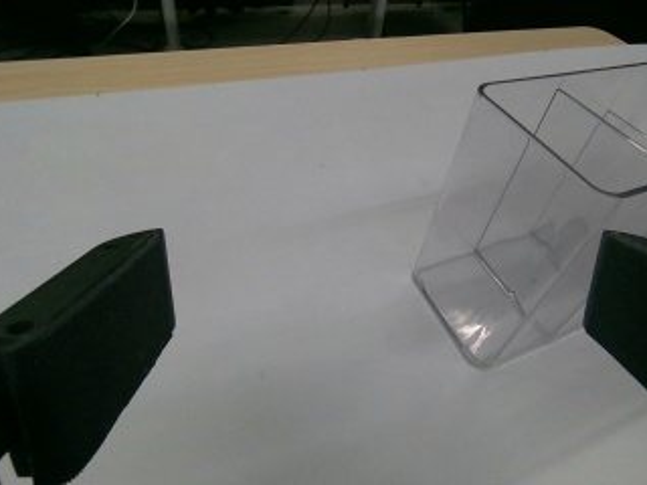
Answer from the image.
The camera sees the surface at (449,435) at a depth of 0.168 m.
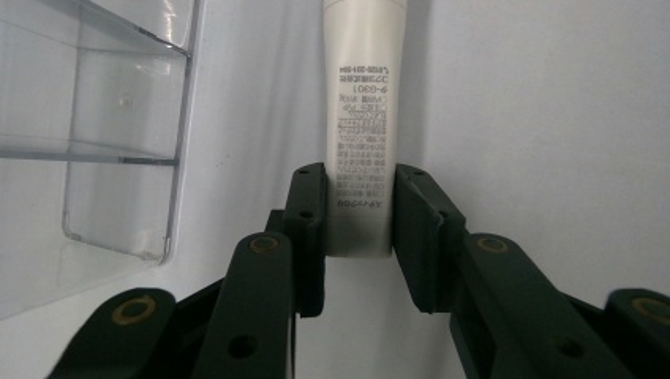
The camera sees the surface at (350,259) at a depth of 0.120 m.
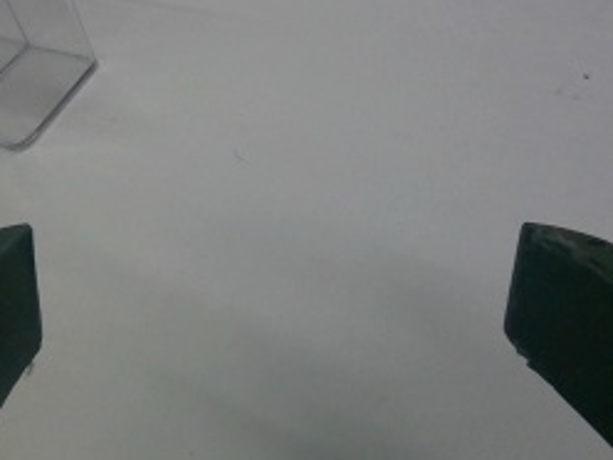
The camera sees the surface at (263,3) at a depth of 0.245 m.
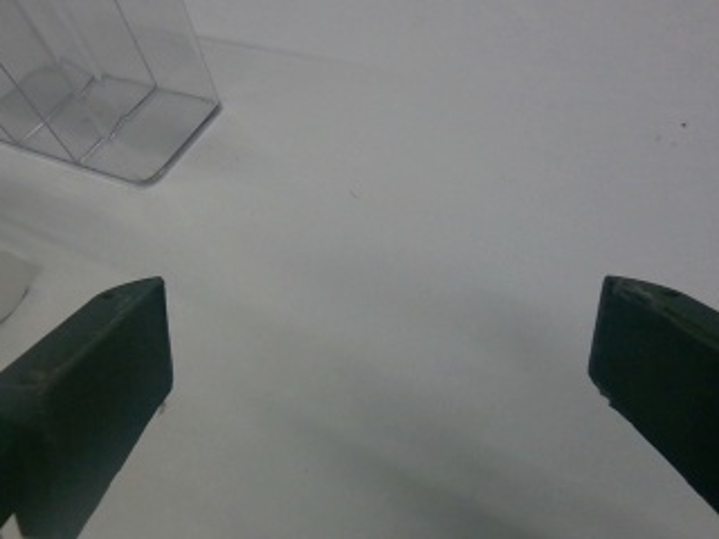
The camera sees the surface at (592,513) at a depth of 0.123 m.
